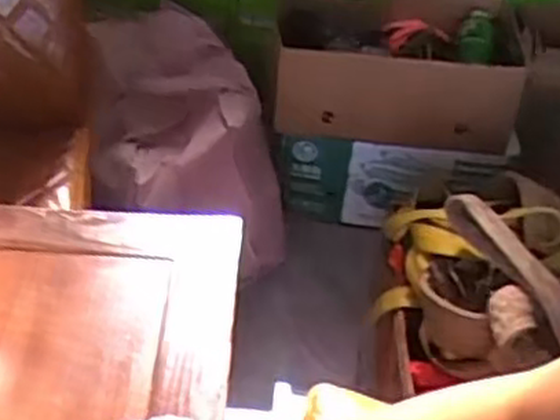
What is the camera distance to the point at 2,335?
78.4 centimetres

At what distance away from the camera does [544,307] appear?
1.311 metres

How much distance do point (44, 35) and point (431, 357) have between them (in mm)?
844

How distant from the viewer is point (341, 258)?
198.7 cm

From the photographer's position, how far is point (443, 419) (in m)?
0.401

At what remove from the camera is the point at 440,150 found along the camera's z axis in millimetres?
1838

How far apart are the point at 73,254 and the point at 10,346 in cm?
12.9

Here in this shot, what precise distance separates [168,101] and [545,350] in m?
0.821

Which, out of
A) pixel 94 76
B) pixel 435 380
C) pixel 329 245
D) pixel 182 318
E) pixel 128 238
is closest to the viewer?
pixel 182 318

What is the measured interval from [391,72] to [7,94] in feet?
2.463

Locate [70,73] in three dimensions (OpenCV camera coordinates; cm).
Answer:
(-36.4, -23.7, 143.7)

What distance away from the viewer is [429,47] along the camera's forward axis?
1.865 meters

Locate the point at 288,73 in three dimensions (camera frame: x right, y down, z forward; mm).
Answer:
(16, -277, 1716)

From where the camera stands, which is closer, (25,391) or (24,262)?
(25,391)

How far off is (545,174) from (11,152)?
1155mm

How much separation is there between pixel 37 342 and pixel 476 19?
1.380 m

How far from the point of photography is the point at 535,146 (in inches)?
74.00

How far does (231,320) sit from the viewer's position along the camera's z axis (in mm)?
796

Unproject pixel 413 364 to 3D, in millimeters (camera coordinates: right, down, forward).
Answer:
(214, 249, 1419)

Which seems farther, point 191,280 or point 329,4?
point 329,4

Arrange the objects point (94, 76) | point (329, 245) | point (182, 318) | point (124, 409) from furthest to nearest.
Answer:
1. point (329, 245)
2. point (94, 76)
3. point (182, 318)
4. point (124, 409)

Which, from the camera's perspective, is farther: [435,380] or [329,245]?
[329,245]

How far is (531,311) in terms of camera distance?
1.273 meters
